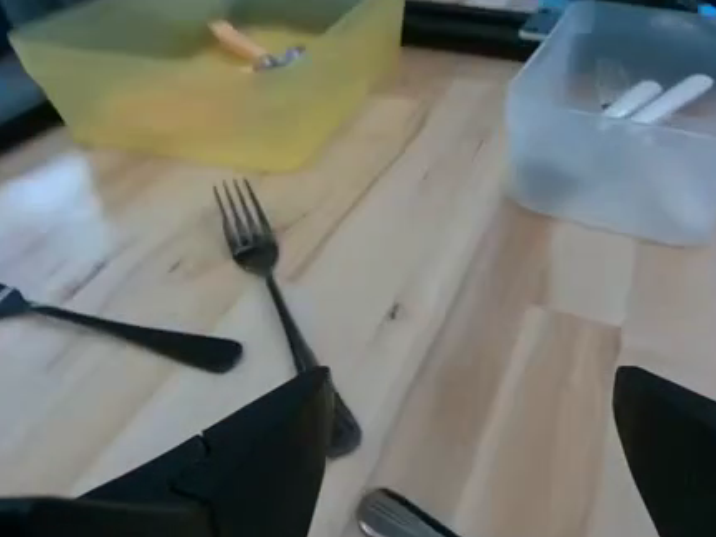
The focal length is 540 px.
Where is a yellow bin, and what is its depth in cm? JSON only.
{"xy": [150, 92], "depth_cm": 31.6}
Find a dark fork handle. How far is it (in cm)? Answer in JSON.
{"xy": [210, 353], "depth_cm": 23.4}
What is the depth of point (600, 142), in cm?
26.7
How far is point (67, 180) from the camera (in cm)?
33.5
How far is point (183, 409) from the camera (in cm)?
21.5
